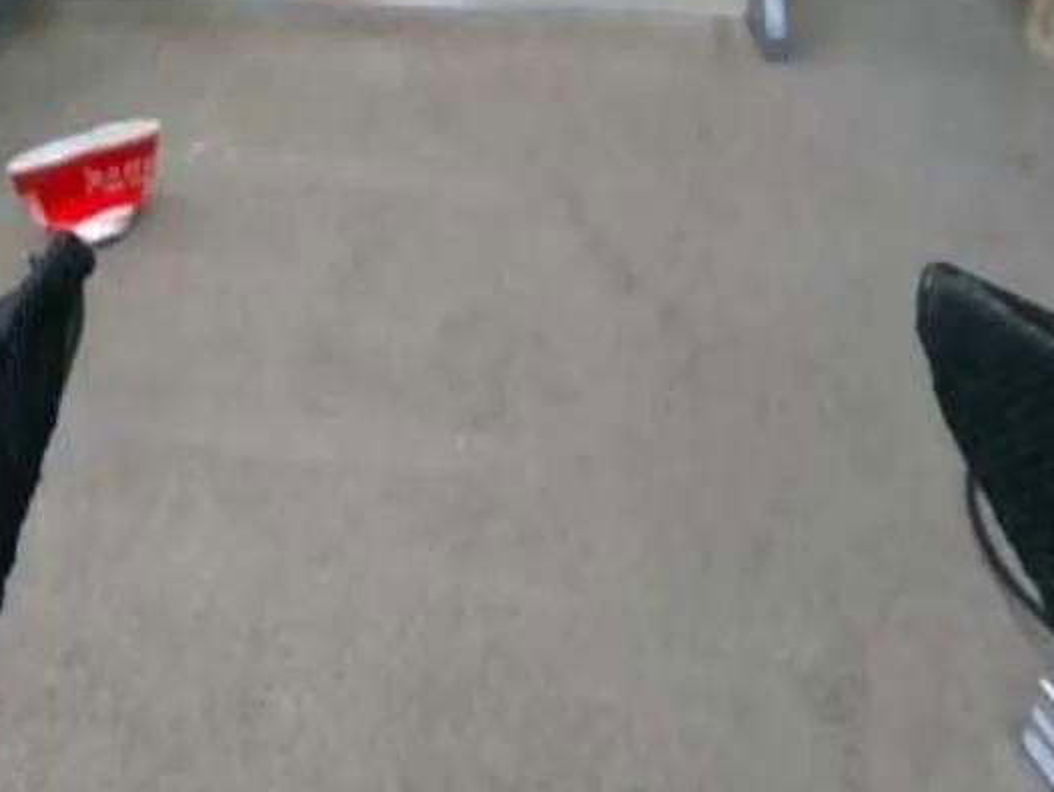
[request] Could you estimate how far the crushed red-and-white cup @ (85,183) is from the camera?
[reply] About 1042 mm
